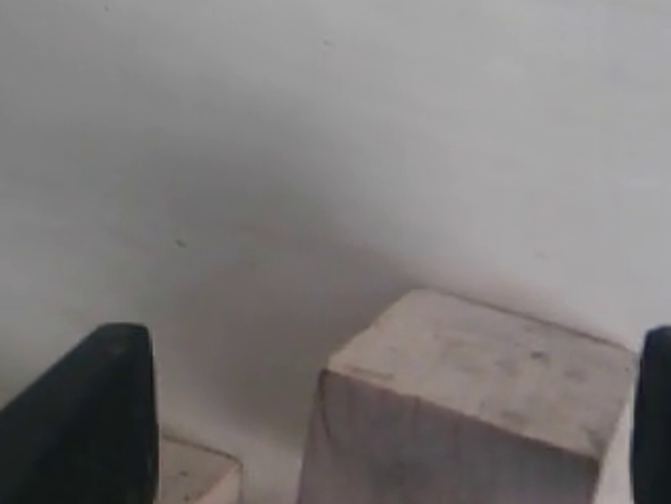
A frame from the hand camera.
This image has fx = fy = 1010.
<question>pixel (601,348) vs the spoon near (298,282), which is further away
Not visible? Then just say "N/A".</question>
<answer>N/A</answer>
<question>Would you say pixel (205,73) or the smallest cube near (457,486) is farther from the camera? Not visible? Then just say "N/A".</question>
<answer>Pixel (205,73).</answer>
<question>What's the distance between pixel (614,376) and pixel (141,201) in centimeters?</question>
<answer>Around 9.0 cm.</answer>
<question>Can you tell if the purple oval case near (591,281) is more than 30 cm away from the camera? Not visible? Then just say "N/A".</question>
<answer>N/A</answer>
